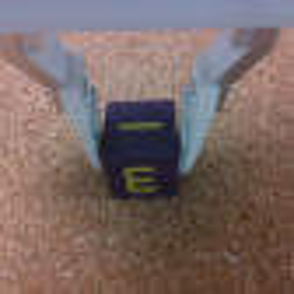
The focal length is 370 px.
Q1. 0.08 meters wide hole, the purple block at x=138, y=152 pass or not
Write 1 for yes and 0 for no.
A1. 1

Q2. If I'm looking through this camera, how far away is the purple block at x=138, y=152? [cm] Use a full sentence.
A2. The camera sees the purple block at x=138, y=152 at a depth of 16.8 centimeters.

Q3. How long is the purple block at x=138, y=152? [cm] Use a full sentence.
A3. The real-world length of the purple block at x=138, y=152 comes to approximately 4.9 centimeters.

